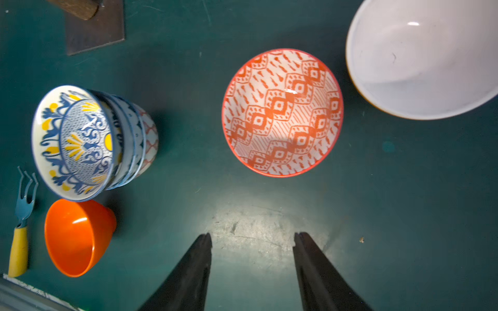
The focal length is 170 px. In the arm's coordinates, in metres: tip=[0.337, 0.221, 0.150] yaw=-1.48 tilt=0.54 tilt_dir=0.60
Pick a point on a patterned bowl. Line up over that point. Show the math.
Patterned bowl: pixel (282, 109)
Going straight down, the gripper lands at: (283, 191)
Gap right in the image ≈ 0.001 m
Gap up in the image ≈ 0.097 m
Image right, in the arm's axes = (cos(yaw), sin(yaw)) = (cos(-1.48), sin(-1.48)) = (0.091, -0.996)
Image up, in the arm's axes = (-sin(yaw), cos(yaw)) = (0.996, 0.091)
Move = gap right * image right + gap up * image up = 0.001 * (0.091, -0.996) + 0.097 * (0.996, 0.091) = (0.097, 0.008) m
Goal = tip + move = (0.337, 0.221) + (0.097, 0.008) = (0.434, 0.229) m
Distance to move = sqrt(0.097^2 + 0.008^2) = 0.097 m
Lined up already (within 0.02 m)? 0.097 >= 0.02, so no
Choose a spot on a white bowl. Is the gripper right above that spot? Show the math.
White bowl: pixel (422, 47)
Going straight down, the gripper lands at: (283, 191)
Gap right in the image ≈ 0.145 m
Gap up in the image ≈ 0.151 m
Image right, in the arm's axes = (cos(yaw), sin(yaw)) = (cos(-1.48), sin(-1.48)) = (0.091, -0.996)
Image up, in the arm's axes = (-sin(yaw), cos(yaw)) = (0.996, 0.091)
Move = gap right * image right + gap up * image up = 0.145 * (0.091, -0.996) + 0.151 * (0.996, 0.091) = (0.164, -0.131) m
Goal = tip + move = (0.337, 0.221) + (0.164, -0.131) = (0.501, 0.090) m
Distance to move = sqrt(0.164^2 + (-0.131)^2) = 0.210 m
Lined up (within 0.02 m)? 0.210 >= 0.02, so no
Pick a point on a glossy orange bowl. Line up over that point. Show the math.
Glossy orange bowl: pixel (80, 224)
Going straight down, the gripper lands at: (283, 191)
Gap right in the image ≈ -0.350 m
Gap up in the image ≈ -0.073 m
Image right, in the arm's axes = (cos(yaw), sin(yaw)) = (cos(-1.48), sin(-1.48)) = (0.091, -0.996)
Image up, in the arm's axes = (-sin(yaw), cos(yaw)) = (0.996, 0.091)
Move = gap right * image right + gap up * image up = -0.350 * (0.091, -0.996) + (-0.073) * (0.996, 0.091) = (-0.105, 0.342) m
Goal = tip + move = (0.337, 0.221) + (-0.105, 0.342) = (0.232, 0.563) m
Distance to move = sqrt((-0.105)^2 + 0.342^2) = 0.358 m
Lined up already (within 0.02 m)? 0.358 >= 0.02, so no
